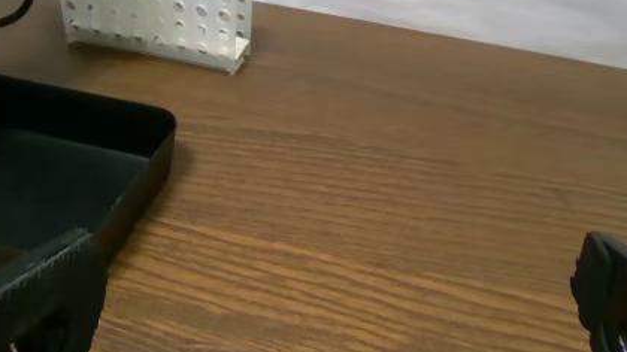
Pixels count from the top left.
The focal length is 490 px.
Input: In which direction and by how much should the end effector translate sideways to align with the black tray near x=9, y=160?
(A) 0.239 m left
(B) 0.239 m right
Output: A
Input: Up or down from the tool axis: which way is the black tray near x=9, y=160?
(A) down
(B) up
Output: A
